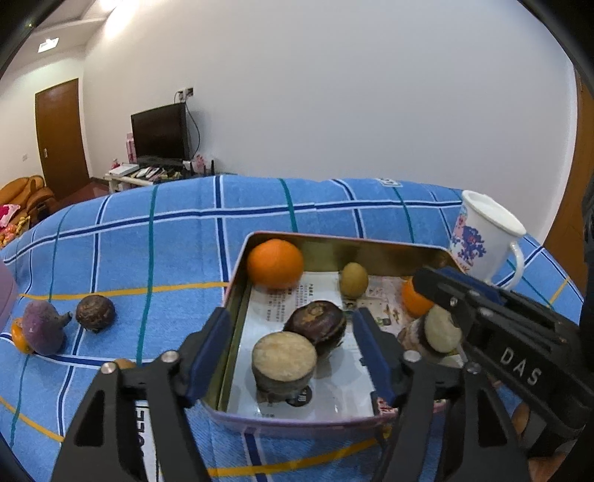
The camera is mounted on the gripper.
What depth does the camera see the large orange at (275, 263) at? About 174 mm from the camera.
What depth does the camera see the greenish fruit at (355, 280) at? About 189 mm from the camera.
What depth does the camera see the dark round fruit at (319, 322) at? About 143 mm from the camera.
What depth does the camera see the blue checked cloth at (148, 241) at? About 207 mm from the camera.
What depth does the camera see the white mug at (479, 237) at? About 185 mm from the camera.
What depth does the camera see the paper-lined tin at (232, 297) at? About 149 mm from the camera.
